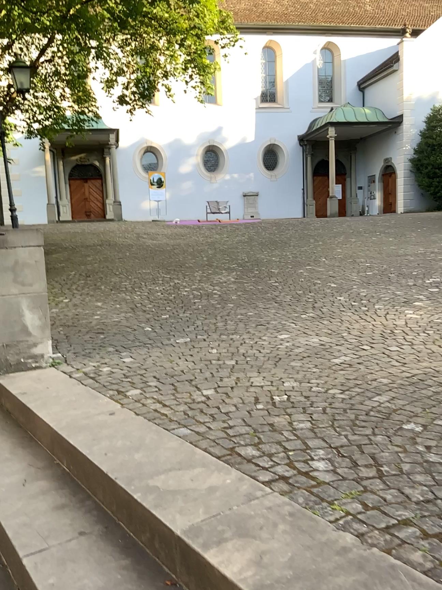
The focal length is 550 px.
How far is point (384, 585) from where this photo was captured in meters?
1.22

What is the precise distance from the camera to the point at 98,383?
305 centimetres

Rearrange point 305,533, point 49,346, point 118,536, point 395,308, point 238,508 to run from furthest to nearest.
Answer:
point 395,308 > point 49,346 > point 118,536 > point 238,508 > point 305,533

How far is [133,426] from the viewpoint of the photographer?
2312 millimetres

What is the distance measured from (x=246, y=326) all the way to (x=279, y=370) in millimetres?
1211

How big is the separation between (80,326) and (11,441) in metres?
1.76

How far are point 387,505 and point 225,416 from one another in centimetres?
95

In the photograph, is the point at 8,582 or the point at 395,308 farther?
the point at 395,308

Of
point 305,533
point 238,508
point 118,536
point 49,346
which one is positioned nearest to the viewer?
point 305,533

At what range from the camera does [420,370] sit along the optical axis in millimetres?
3146

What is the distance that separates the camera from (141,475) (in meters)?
1.85

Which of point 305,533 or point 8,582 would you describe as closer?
point 305,533

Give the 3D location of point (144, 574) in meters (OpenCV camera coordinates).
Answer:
(-0.22, 0.79, 1.54)

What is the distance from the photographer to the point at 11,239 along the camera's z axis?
3607 mm

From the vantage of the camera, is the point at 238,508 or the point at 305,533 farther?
the point at 238,508

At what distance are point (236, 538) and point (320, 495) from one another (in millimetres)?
376

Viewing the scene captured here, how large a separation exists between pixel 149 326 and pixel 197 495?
9.01 ft

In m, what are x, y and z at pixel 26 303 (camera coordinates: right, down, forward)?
(-1.26, 0.06, 3.52)

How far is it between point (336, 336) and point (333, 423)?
180 centimetres

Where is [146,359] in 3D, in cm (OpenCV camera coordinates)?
(-47, 41, 346)

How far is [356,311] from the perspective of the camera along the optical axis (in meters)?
4.97

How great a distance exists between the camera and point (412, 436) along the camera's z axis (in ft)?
7.02

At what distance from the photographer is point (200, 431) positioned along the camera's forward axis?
88.7 inches
